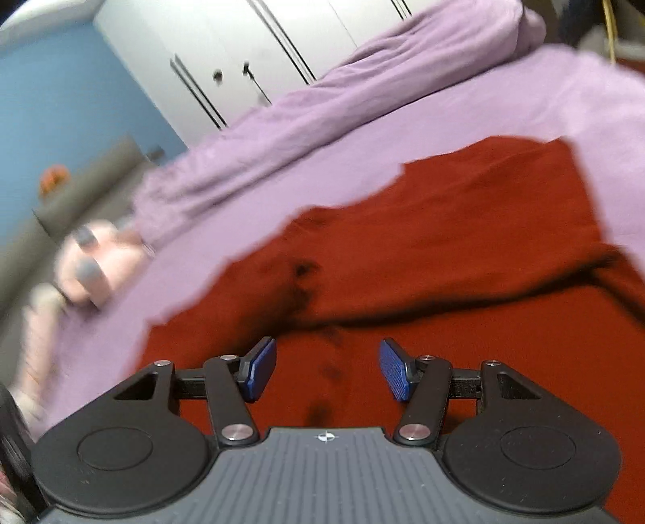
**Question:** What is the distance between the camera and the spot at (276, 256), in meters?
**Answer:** ~0.341 meters

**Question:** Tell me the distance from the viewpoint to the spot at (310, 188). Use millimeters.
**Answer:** ~480 millimeters

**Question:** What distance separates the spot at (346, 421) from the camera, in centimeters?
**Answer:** ~16.4 centimeters

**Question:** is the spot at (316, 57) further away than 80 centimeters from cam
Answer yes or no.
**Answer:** yes

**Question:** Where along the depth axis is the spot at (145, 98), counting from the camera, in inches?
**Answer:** ~73.0 inches

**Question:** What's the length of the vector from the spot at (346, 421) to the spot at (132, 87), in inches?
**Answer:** ~109.6 inches

